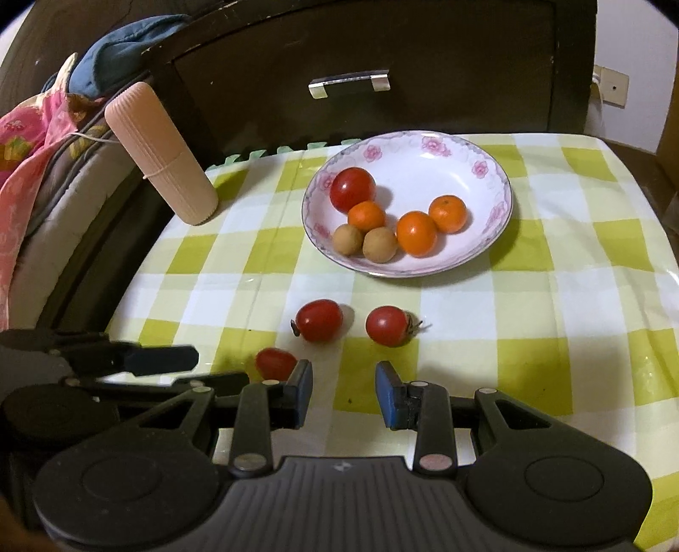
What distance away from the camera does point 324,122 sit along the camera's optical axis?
0.353 m

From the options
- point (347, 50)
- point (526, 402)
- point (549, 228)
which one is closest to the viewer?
point (526, 402)

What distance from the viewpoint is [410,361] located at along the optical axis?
215 millimetres

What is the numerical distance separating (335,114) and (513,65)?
8.59 inches

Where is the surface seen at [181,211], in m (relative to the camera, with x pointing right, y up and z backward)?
(-0.190, 0.099, -0.331)

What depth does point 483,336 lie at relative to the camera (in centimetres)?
20.8

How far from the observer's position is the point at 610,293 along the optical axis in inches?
7.19

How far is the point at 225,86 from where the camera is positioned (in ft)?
1.059

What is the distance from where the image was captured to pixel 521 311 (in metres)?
0.207

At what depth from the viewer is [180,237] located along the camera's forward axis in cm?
35.5

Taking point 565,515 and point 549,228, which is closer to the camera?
point 565,515

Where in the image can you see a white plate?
(488, 238)

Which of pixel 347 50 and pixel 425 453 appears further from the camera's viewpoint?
pixel 347 50

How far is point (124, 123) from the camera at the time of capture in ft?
0.715

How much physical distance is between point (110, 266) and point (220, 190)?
17.8 centimetres

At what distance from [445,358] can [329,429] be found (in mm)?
94

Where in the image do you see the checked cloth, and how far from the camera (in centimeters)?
(573, 297), 19.6 centimeters

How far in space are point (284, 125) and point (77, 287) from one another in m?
0.332

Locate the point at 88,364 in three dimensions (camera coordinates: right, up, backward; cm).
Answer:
(-13.9, -3.8, -12.9)
